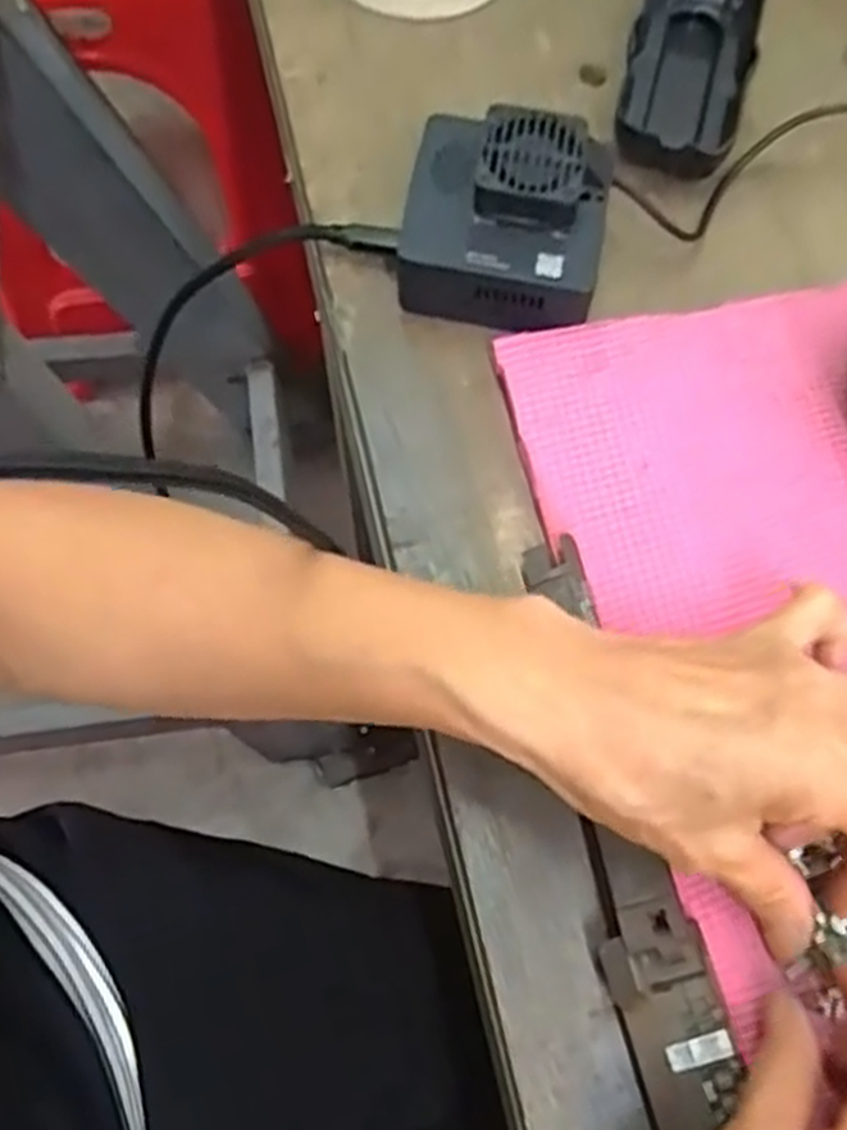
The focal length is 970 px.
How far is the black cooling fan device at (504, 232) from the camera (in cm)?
38.4
